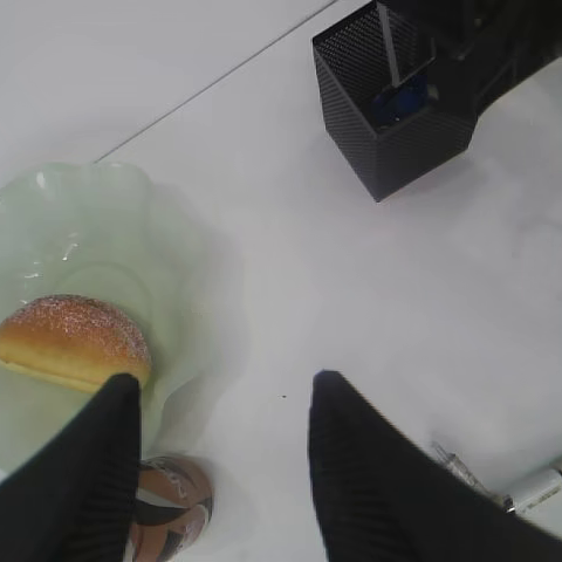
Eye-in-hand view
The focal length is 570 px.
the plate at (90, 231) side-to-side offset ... 10 cm to the left
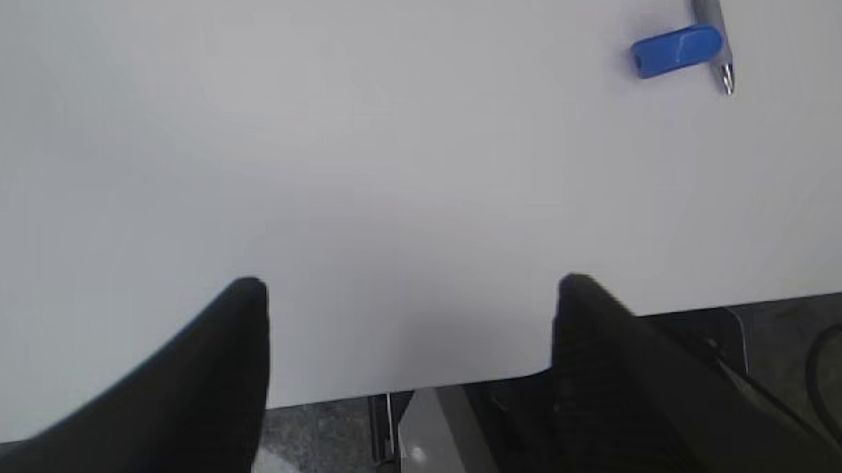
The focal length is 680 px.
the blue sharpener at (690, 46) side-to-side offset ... 14 cm to the right
